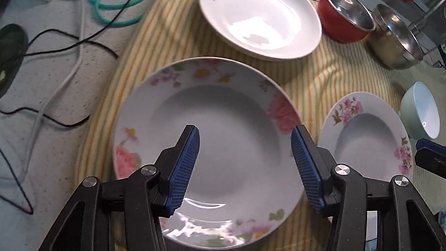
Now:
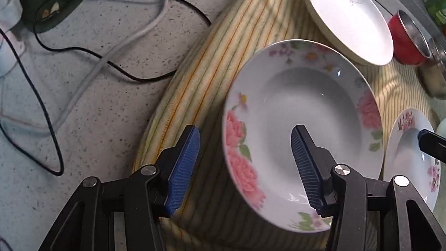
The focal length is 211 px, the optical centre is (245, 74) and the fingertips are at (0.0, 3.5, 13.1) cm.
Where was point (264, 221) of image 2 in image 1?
[174, 243]
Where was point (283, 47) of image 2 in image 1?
[165, 73]
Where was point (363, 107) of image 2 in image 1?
[275, 111]
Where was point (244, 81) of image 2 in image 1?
[129, 116]
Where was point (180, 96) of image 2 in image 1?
[91, 137]
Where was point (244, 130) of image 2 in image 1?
[138, 160]
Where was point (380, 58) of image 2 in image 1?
[304, 48]
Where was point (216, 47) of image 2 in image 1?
[115, 85]
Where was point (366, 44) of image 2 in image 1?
[285, 37]
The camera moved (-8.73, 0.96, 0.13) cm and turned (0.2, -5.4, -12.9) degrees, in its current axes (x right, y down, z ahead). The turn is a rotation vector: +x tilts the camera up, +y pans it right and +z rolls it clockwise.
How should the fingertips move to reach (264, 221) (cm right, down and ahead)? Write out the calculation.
Same point in image 1: (174, 243)
Lens distortion: too large to triangulate
Estimated depth ≈ 14.8 cm
Right of the camera ≈ 1.6 cm
Down from the camera ≈ 12.5 cm
Offset = (right, down, depth) - fingertips = (1.6, 12.5, 14.8) - (0.0, 3.5, 13.1) = (1.6, 9.0, 1.7) cm
Between the fingers? no
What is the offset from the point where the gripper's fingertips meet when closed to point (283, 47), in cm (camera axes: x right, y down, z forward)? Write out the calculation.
Same point in image 1: (165, 73)
Lens distortion: small
Without the rotation = (165, 73) rotated by (-0.2, 5.4, 12.9) degrees = (189, 59)
Parallax in x = 189 - 283 = -94 px
Pixels from centre = 189 - 245 = -56 px
Depth = (focal length × move right - pixels from centre × move ahead) / parallax = (211 × (-8.73) - (-56) × 0.13) / (-94) = (-1842.03 - (-7.28)) / (-94) = -1834.75 / (-94) = 19.5 cm
Right of the camera = (x - centre x) × depth / focal length = (283 - 245) × 19.5 / 211 = 3.5 cm
Down from the camera = (y - centre y) × depth / focal length = (47 - 74) × 19.5 / 211 = -2.5 cm
Offset = (right, down, depth) - fingertips = (3.5, -2.5, 19.5) - (0.0, 3.5, 13.1) = (3.5, -6.0, 6.4) cm
Between the fingers? no
